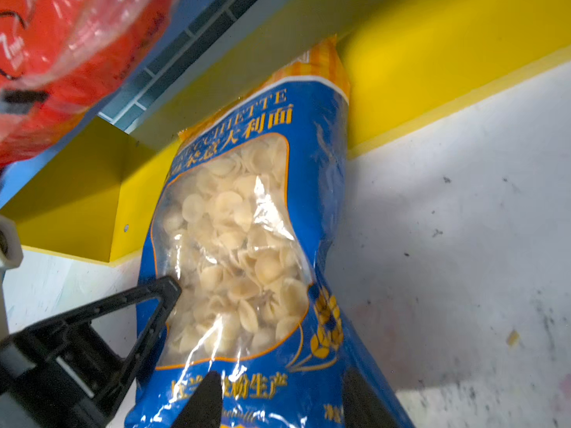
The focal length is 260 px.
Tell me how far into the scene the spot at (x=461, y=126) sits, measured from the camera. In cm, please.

Approximately 17.2 centimeters.

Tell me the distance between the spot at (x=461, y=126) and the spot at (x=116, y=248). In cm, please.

37.5 centimeters

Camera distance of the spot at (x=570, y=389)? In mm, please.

112 millimeters or so.

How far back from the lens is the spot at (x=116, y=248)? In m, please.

Somewhere near 0.330 meters.

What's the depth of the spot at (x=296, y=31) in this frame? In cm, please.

I'd estimate 27.1 centimeters.

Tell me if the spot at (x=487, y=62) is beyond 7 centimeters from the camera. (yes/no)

Yes

